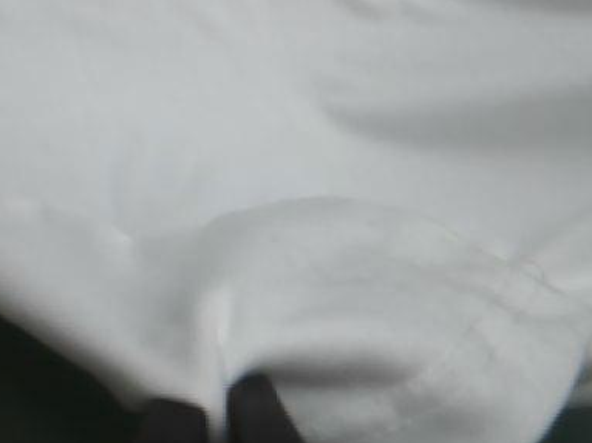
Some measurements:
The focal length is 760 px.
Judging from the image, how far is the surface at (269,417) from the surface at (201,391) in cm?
1.3 cm
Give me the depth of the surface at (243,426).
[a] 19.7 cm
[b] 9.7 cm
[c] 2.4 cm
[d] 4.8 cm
b
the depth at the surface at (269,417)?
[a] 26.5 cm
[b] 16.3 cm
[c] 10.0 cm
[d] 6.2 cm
c
